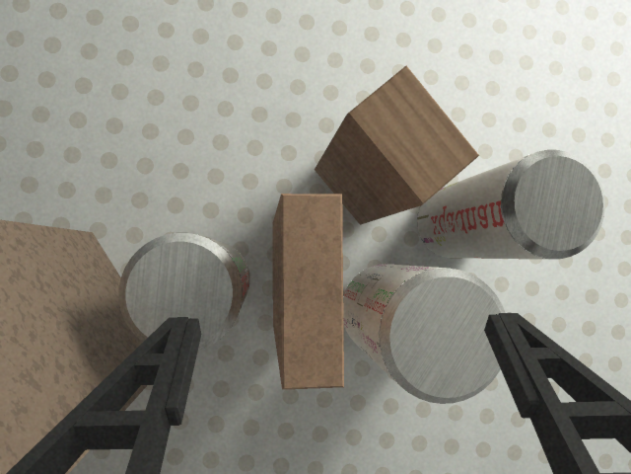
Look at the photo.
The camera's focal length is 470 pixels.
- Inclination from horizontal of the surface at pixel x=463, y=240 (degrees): 90
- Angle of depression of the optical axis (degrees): 83
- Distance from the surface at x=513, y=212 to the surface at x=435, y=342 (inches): 2.8
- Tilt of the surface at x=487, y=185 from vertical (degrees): 0
